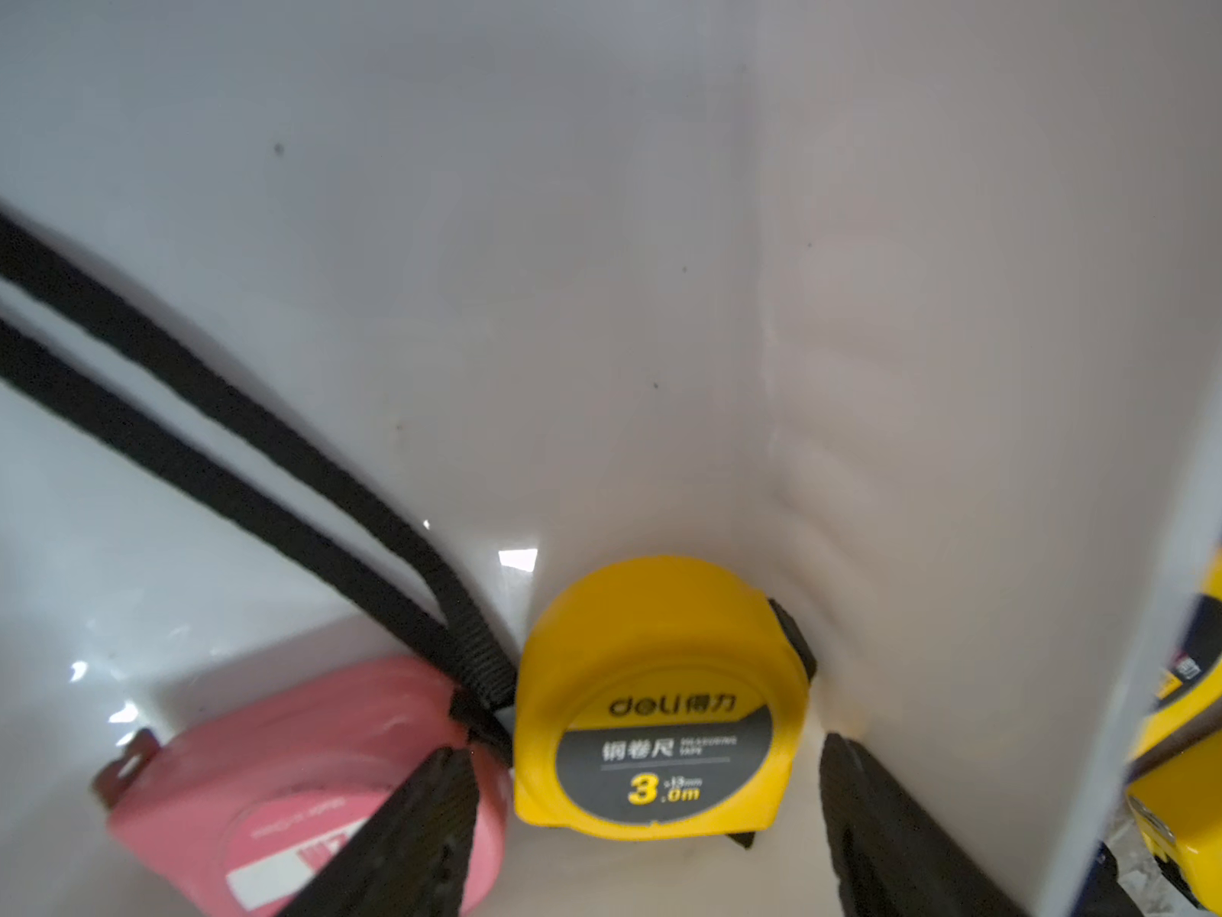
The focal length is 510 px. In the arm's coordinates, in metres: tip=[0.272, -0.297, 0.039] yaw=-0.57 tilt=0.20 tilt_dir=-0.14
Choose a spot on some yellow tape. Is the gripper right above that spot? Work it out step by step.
Yellow tape: pixel (654, 708)
Spot straight below the gripper: (650, 769)
Error right in the image: about 0.000 m
Error up in the image: about 0.019 m
Image right, in the arm's axes = (cos(yaw), sin(yaw)) = (cos(-0.57), sin(-0.57)) = (0.842, -0.540)
Image up, in the arm's axes = (-sin(yaw), cos(yaw)) = (0.540, 0.842)
Move = error right * image right + error up * image up = 0.000 * (0.842, -0.540) + 0.019 * (0.540, 0.842) = (0.010, 0.016) m
New position = tip + move = (0.272, -0.297) + (0.010, 0.016) = (0.282, -0.281) m
Length of the move = sqrt(0.010^2 + 0.016^2) = 0.019 m
Lined up (within 0.02 m)? 0.019 < 0.02, so yes
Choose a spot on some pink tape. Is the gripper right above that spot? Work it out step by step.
Pink tape: pixel (304, 778)
Spot straight below the gripper: (650, 769)
Error right in the image: about -0.060 m
Error up in the image: about 0.004 m
Image right, in the arm's axes = (cos(yaw), sin(yaw)) = (cos(-0.57), sin(-0.57)) = (0.842, -0.540)
Image up, in the arm's axes = (-sin(yaw), cos(yaw)) = (0.540, 0.842)
Move = error right * image right + error up * image up = -0.060 * (0.842, -0.540) + 0.004 * (0.540, 0.842) = (-0.048, 0.036) m
New position = tip + move = (0.272, -0.297) + (-0.048, 0.036) = (0.224, -0.261) m
Length of the move = sqrt((-0.048)^2 + 0.036^2) = 0.060 m
Lined up (within 0.02 m)? 0.060 >= 0.02, so no
